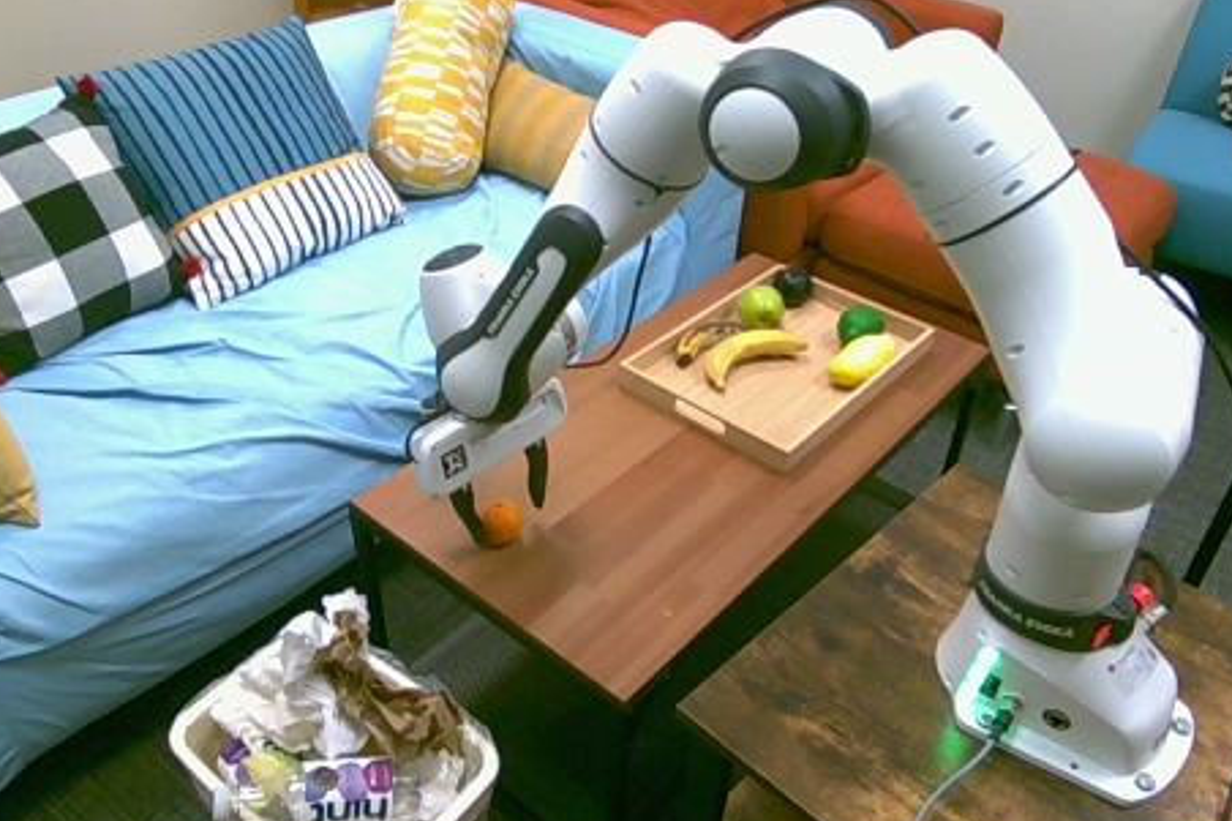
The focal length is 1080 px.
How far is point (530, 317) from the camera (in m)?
0.98
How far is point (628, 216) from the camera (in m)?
0.93
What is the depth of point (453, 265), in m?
1.10
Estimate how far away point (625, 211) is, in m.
0.93
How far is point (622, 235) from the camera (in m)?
0.94
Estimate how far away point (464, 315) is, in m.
1.11
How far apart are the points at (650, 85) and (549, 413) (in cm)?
48.0
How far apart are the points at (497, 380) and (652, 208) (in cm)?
21.8
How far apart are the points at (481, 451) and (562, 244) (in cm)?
34.5
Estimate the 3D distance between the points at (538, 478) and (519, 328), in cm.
34.2
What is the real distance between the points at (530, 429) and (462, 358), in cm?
24.3
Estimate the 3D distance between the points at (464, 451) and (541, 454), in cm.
11.9
